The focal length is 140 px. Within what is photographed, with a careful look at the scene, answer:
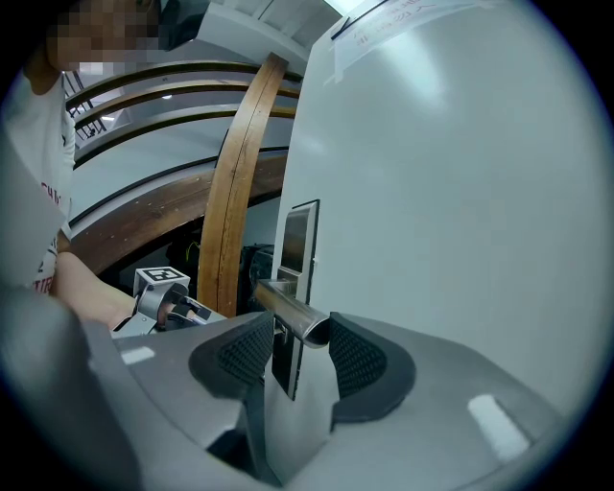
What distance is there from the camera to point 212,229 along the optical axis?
1.581 ft

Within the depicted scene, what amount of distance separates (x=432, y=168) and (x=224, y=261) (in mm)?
607

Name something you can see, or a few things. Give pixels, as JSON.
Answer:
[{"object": "tubular lever handle", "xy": [289, 310]}]

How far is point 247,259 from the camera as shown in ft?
3.967

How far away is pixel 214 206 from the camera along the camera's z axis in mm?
484

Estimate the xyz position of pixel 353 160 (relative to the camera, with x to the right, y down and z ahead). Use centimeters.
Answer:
(5.5, -9.8, 15.3)

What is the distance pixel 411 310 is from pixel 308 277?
4.81 inches

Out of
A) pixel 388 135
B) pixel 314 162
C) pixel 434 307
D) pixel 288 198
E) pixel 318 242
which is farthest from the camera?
pixel 288 198

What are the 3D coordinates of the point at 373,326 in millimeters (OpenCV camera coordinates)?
(42, 52, 79)

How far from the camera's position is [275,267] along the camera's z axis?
0.864ft

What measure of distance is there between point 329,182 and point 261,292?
6.30 inches

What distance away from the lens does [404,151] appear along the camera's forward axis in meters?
0.105

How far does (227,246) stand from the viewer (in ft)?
1.704

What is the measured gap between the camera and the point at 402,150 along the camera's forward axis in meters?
0.107

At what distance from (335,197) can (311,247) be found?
0.233 feet

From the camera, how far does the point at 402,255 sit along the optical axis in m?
0.103

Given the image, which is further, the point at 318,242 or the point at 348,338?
the point at 318,242

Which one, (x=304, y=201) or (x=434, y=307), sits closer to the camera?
(x=434, y=307)
